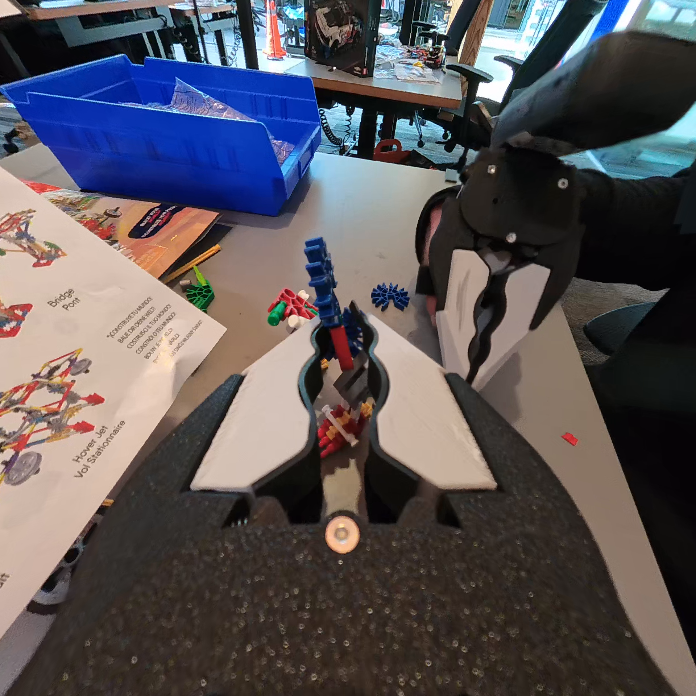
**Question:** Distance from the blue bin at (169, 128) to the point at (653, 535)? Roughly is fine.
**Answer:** Roughly 24 inches in a straight line.

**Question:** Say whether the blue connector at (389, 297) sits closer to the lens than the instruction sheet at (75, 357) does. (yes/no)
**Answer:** no

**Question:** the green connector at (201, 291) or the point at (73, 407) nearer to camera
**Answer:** The point at (73, 407) is the nearer one.

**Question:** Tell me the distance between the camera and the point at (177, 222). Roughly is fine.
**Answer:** About 12 inches.

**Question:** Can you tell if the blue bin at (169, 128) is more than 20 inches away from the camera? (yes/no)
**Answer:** no

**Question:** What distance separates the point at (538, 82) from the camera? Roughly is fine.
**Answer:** Roughly 6 inches.

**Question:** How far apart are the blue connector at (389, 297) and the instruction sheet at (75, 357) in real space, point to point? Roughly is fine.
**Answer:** I get 9 inches.

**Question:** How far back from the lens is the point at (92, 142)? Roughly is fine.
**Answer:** 13 inches from the camera.

